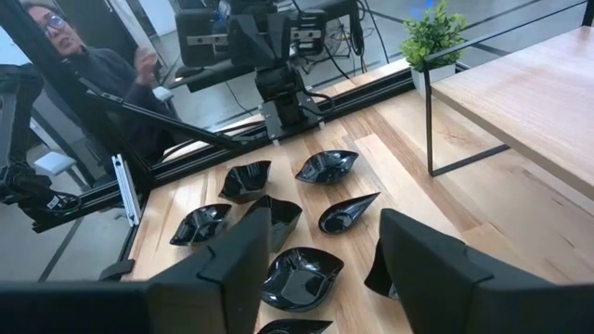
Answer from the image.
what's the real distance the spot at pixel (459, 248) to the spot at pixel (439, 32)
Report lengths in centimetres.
roughly 57.4 centimetres
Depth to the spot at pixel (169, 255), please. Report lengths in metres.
roughly 0.492 metres
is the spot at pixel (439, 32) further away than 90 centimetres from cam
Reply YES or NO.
NO
